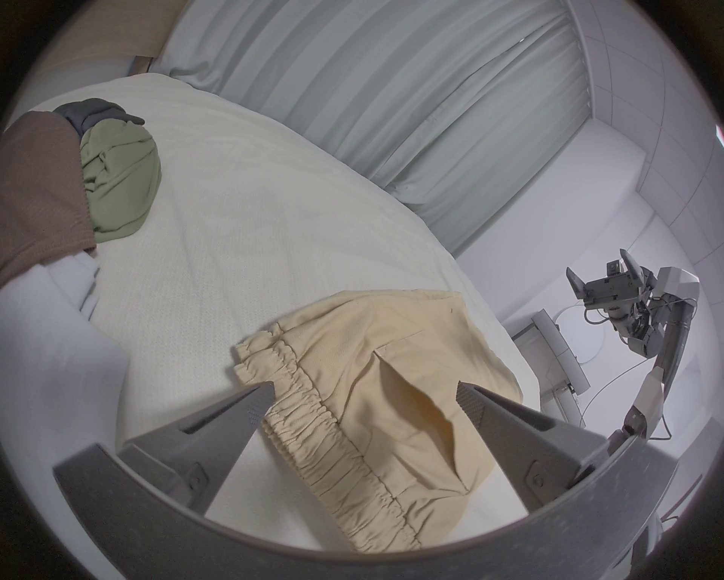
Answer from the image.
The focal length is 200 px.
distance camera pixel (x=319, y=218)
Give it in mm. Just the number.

275

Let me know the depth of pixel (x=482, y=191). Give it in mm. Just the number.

1426

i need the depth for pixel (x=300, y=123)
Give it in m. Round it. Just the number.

0.77

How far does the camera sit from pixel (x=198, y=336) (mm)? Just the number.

90

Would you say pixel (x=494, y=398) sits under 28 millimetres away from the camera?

No.

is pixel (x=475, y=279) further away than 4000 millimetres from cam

No.

